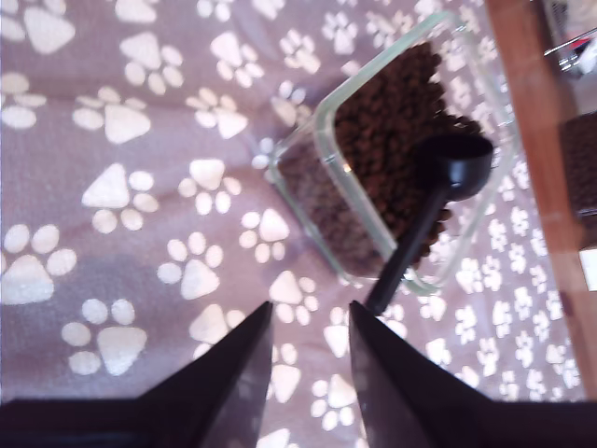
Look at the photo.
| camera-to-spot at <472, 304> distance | 355 millimetres |
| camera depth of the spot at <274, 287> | 233 millimetres |
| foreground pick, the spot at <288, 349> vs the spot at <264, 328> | the spot at <264, 328> |
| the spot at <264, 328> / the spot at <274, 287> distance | 123 millimetres |
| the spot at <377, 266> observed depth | 228 millimetres |
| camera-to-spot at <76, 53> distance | 189 millimetres |
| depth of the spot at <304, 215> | 247 millimetres |
